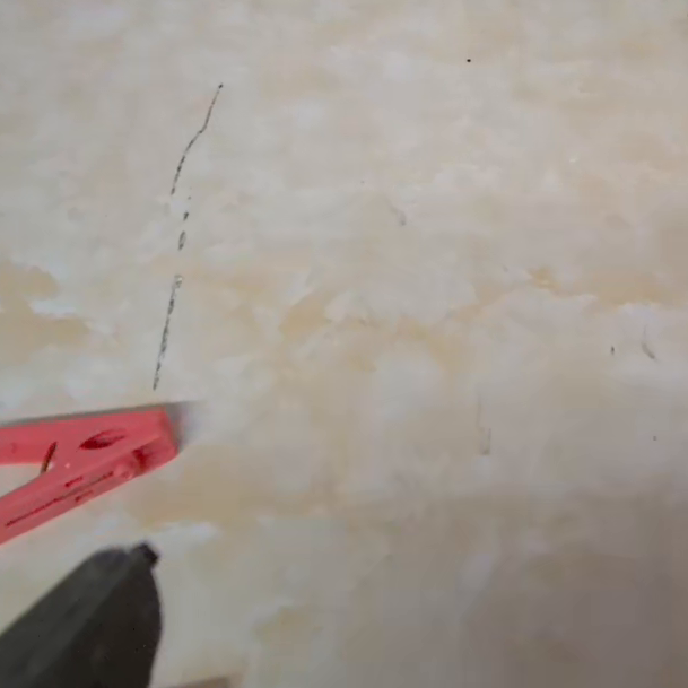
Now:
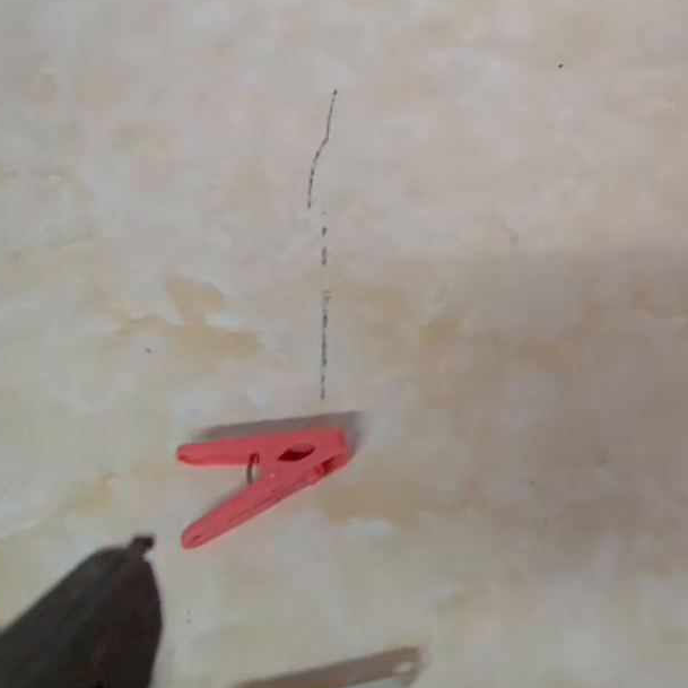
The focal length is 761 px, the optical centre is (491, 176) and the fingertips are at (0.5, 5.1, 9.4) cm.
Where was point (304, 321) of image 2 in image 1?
[147, 306]
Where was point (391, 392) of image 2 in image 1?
[239, 379]
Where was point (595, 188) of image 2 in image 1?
[498, 170]
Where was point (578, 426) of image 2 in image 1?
[460, 412]
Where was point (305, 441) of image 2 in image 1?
[112, 426]
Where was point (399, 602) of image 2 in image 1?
[212, 622]
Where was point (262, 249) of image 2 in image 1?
[112, 234]
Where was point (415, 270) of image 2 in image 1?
[285, 253]
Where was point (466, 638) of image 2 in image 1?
[292, 664]
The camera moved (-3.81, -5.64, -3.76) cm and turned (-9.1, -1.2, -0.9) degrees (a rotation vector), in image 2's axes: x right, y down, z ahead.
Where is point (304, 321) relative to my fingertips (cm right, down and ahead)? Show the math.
In image 1: (147, 306)
Lens distortion: small
Corrected for the turn = (147, 306) rotated by (9.1, 1.2, 0.9) degrees = (170, 178)
Shift in y = 178 - 321 = -143 px
Pixels from centre = 178 - 176 = 2 px
Depth = (focal length * move down - pixels from centre * move ahead) / shift = (761 * (-5.64) - 2 * (-3.76)) / (-143) = (-4292.04 - (-7.52)) / (-143) = -4284.52 / (-143) = 30.0 cm
Right of the camera: about -7.3 cm
Down from the camera: about 5.3 cm
From the fingertips = (right, down, depth) - fingertips = (-7.3, 5.3, 30.0) - (0.5, 5.1, 9.4) = (-7.8, 0.2, 20.6) cm
Would closing now pinch that exact spot? no
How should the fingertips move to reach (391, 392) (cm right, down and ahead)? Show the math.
In image 1: (239, 379)
Lens distortion: small
Corrected for the turn = (239, 379) rotated by (9.1, 1.2, 0.9) degrees = (261, 249)
Shift in y = 249 - 392 = -143 px
Pixels from centre = 249 - 176 = 73 px
Depth = (focal length * move down - pixels from centre * move ahead) / shift = (761 * (-5.64) - 73 * (-3.76)) / (-143) = (-4292.04 - (-274.48)) / (-143) = -4017.56 / (-143) = 28.1 cm
Right of the camera: about -3.7 cm
Down from the camera: about 7.4 cm
From the fingertips = (right, down, depth) - fingertips = (-3.7, 7.4, 28.1) - (0.5, 5.1, 9.4) = (-4.2, 2.3, 18.7) cm
Would closing now pinch that exact spot? no
